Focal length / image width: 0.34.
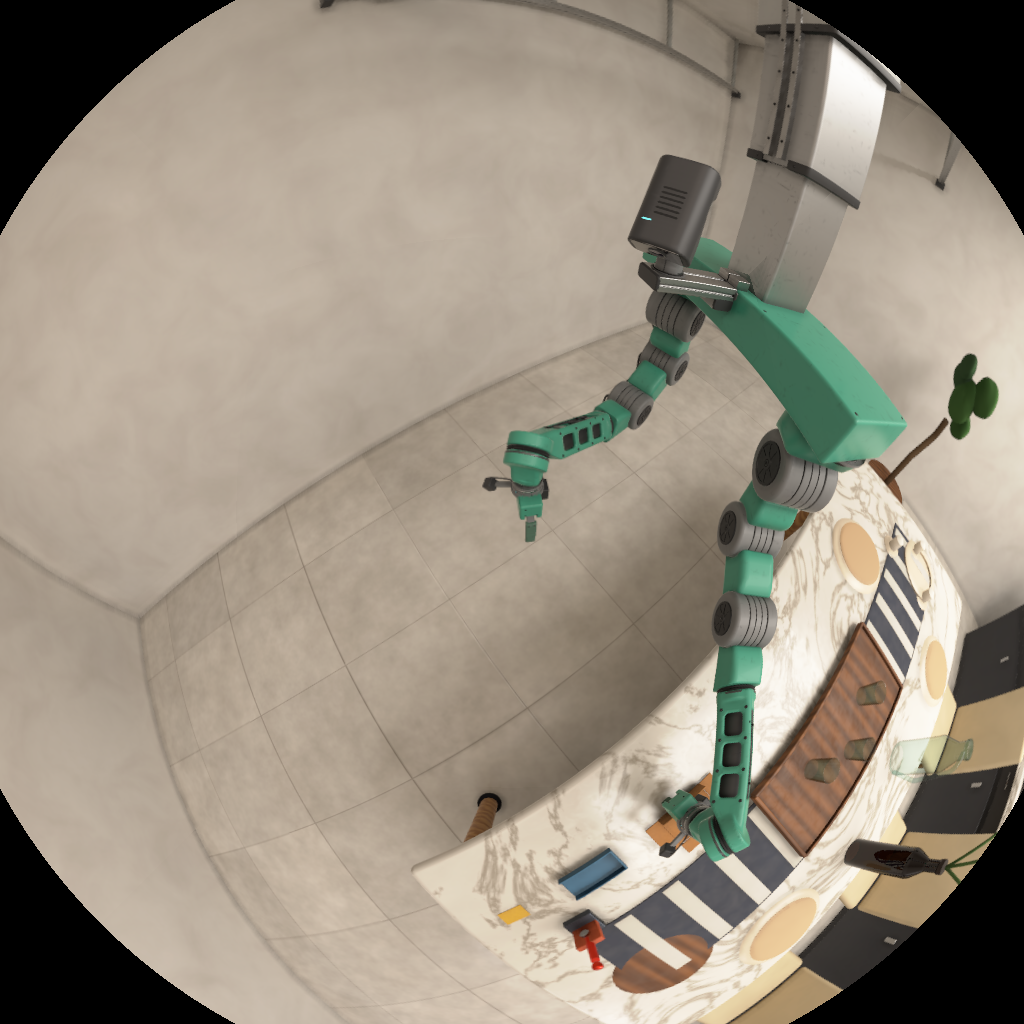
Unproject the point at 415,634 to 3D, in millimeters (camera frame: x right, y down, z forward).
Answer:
(-435, 552, 1474)

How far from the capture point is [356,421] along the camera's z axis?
5.987 ft

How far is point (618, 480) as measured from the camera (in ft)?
6.100

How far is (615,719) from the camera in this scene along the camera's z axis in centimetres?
125.6

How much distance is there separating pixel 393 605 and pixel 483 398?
4.634ft

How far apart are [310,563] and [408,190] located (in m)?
1.892

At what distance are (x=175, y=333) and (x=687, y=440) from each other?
2764mm

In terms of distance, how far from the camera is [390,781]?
1128 mm

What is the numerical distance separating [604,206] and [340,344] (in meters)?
1.800

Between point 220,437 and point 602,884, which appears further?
point 220,437

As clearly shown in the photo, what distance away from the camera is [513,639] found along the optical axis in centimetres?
145.7

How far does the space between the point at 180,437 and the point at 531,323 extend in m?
2.142

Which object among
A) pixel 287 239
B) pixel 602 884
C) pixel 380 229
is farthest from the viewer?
pixel 380 229

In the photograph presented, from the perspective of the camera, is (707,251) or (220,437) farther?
(220,437)

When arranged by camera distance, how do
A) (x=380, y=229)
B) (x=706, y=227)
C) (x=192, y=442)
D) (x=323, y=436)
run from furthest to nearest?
(x=706, y=227) → (x=323, y=436) → (x=192, y=442) → (x=380, y=229)

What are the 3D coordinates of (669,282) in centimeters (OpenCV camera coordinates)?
(20.9, -30.5, 36.4)

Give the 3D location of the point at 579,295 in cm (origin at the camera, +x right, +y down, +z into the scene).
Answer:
(46.9, -150.3, 208.6)

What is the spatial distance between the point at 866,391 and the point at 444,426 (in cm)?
206.7

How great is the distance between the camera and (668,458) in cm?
193.2

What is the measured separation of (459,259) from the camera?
56.77 inches

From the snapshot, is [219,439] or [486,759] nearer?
[486,759]

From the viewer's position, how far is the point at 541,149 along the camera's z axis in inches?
43.01

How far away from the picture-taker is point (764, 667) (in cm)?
64.1
